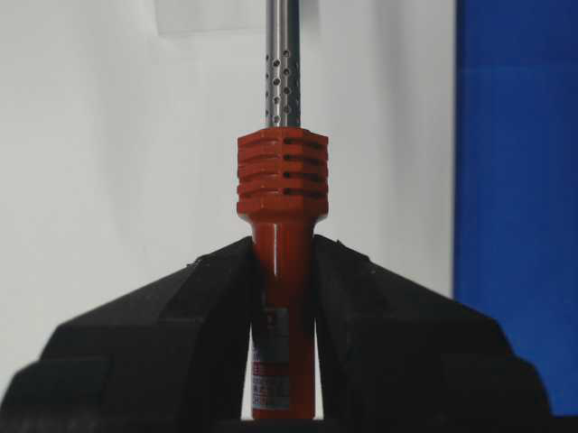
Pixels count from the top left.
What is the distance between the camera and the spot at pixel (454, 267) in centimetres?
30.2

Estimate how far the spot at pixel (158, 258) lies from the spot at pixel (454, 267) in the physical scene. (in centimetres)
14.9

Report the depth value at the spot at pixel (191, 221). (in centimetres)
26.7

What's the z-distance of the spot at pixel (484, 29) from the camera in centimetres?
27.4

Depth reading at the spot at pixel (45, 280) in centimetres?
26.3

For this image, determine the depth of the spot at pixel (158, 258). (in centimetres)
26.9

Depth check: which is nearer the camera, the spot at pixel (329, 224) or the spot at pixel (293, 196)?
spot at pixel (293, 196)

